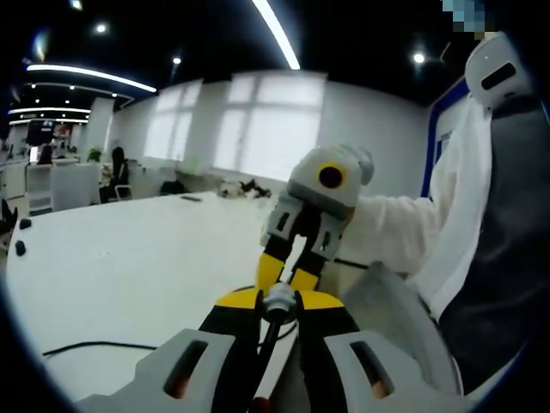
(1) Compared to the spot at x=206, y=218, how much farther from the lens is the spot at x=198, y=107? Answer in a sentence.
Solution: Taking the spot at x=206, y=218 as the reference, the spot at x=198, y=107 is farther away by 1727 millimetres.
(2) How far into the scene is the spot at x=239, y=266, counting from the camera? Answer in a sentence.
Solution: From the lens, the spot at x=239, y=266 is about 583 millimetres away.
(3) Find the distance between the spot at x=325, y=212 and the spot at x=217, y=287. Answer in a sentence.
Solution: The actual distance between the spot at x=325, y=212 and the spot at x=217, y=287 is close to 393 millimetres.
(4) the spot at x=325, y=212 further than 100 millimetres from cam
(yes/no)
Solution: yes
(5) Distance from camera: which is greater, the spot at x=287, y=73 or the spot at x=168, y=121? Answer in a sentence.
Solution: As for the spot at x=287, y=73 and the spot at x=168, y=121, the farther away is the spot at x=168, y=121.
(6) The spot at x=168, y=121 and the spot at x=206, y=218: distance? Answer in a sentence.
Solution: The Euclidean distance from the spot at x=168, y=121 to the spot at x=206, y=218 measures 3224 millimetres.
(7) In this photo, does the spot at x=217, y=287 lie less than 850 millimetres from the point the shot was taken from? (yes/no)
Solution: yes
